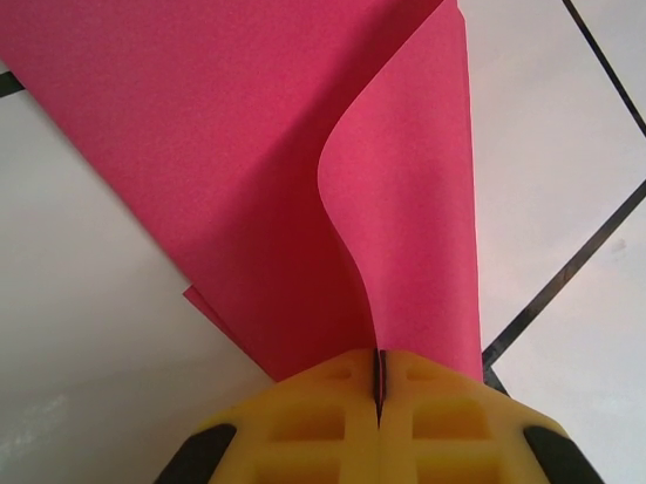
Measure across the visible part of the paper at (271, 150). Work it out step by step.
Physical size ~ 8.4 cm
Edges: (80, 151), (472, 149)
Size in the image = sqrt((472 - 80)**2 + (151 - 149)**2) = 392 px
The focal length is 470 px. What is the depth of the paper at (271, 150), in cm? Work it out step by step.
Depth = focal length * physical size / size in the image = 470 * 8.4 / 392 = 10.1 cm
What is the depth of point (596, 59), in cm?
15.1
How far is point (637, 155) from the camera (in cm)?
14.9
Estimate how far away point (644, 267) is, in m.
0.140
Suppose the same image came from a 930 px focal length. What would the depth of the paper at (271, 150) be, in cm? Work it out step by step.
Depth = focal length * physical size / size in the image = 930 * 8.4 / 392 = 19.9 cm
